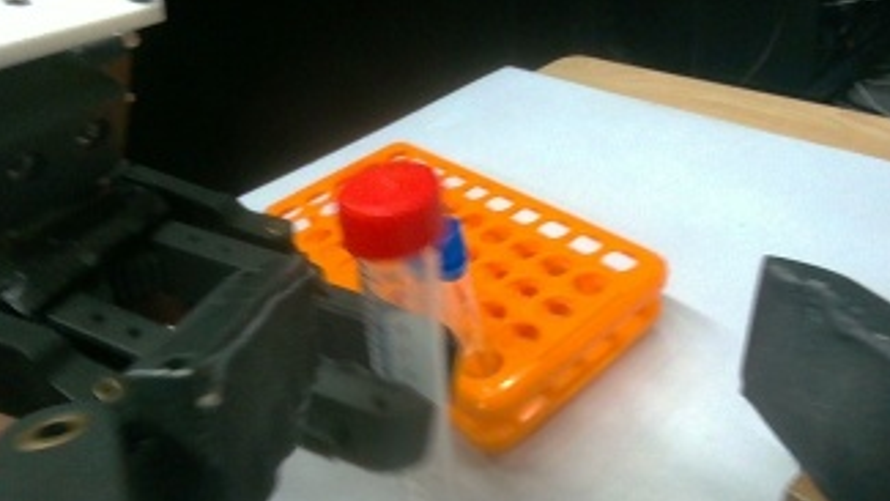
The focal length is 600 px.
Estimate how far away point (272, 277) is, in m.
0.09
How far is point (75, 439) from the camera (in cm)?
6.1
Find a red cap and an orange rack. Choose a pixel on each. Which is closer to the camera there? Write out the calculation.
Red cap: pixel (387, 198), depth: about 10.8 cm
Orange rack: pixel (570, 283), depth: about 28.7 cm
Comparison: 10.8 < 28.7
Answer: red cap
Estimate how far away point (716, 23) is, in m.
1.45
